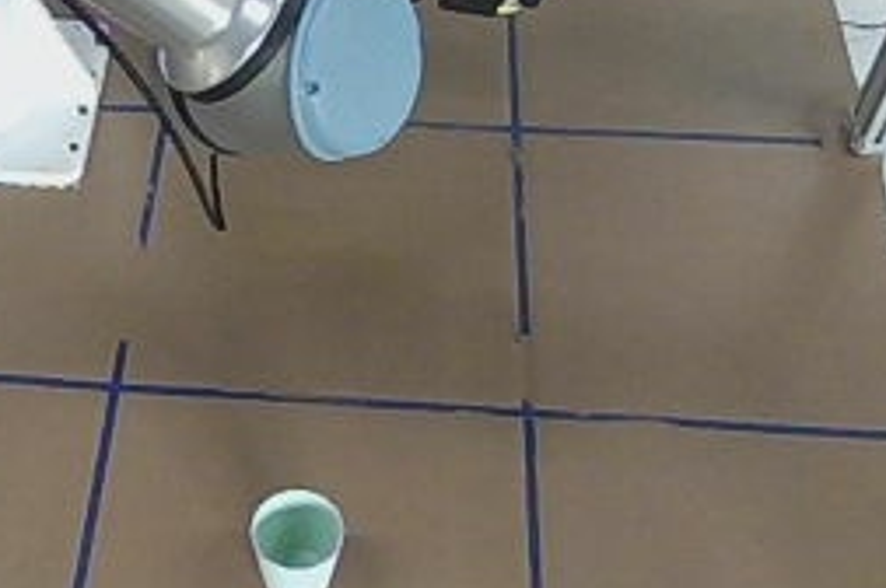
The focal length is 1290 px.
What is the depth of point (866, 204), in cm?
139.9
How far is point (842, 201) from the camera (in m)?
1.398
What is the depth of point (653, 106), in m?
1.493
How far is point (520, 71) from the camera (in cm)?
152.3
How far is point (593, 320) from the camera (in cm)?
130.4
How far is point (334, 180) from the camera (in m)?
1.415
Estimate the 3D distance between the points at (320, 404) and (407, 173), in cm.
33.0
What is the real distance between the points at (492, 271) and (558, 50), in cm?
36.8
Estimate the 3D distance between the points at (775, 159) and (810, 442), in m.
0.390
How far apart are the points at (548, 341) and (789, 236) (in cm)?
31.0
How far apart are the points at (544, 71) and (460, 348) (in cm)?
43.7
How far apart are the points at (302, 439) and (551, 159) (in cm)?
47.2
